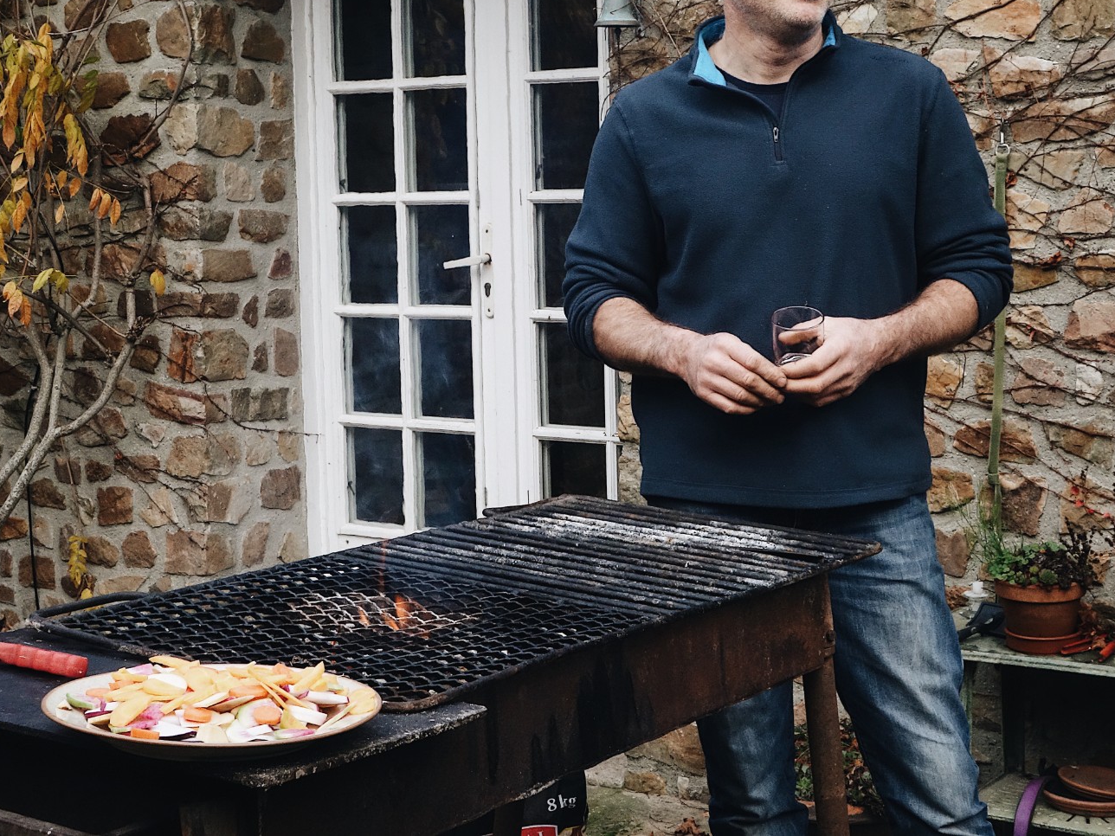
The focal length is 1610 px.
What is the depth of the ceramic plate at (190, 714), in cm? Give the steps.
Edge pixels: (41, 699), (374, 716)
True span ~ 33.5 cm
Apparent span = sqrt((374 - 41)**2 + (716 - 699)**2) = 333 px
Depth = focal length * true span / apparent span = 1610 * 33.5 / 333 = 162.0 cm
